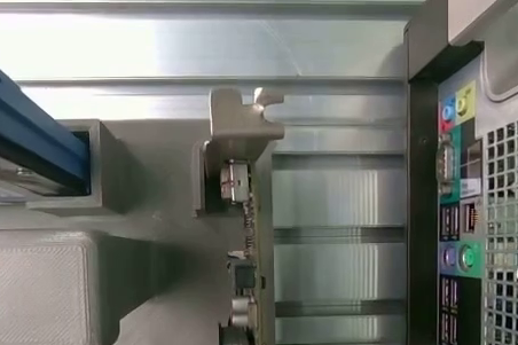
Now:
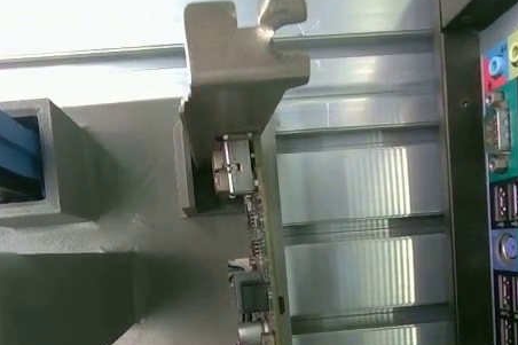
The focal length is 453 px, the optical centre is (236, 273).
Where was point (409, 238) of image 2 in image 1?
[375, 245]
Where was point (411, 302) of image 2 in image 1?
[375, 296]
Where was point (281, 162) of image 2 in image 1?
[275, 176]
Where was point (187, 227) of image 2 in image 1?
[196, 224]
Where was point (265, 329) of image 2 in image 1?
[251, 300]
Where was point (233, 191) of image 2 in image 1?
[234, 200]
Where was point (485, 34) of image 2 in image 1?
[442, 87]
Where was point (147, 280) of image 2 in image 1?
[161, 264]
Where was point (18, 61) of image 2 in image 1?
[69, 81]
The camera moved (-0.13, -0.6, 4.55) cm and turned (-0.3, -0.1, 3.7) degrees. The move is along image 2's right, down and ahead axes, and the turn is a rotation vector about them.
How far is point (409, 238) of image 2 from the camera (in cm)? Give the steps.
In image 1: (375, 245)
Lens distortion: small
Corrected for the turn = (375, 245) rotated by (0.3, 0.1, -3.7) degrees = (374, 234)
Parallax in x = 374 - 409 = -35 px
Pixels from centre = 374 - 236 = 138 px
Depth = (focal length · move right - pixels from centre · move ahead) / parallax = (453 · (-0.13) - 138 · 4.55) / (-35) = (-58.89 - 627.9) / (-35) = -686.79 / (-35) = 19.6 cm
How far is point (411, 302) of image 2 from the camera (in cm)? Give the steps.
In image 1: (375, 296)
Lens distortion: small
Corrected for the turn = (375, 296) rotated by (0.3, 0.1, -3.7) degrees = (377, 285)
Parallax in x = 377 - 411 = -34 px
Pixels from centre = 377 - 236 = 141 px
Depth = (focal length · move right - pixels from centre · move ahead) / parallax = (453 · (-0.13) - 141 · 4.55) / (-34) = (-58.89 - 641.55) / (-34) = -700.44 / (-34) = 20.6 cm
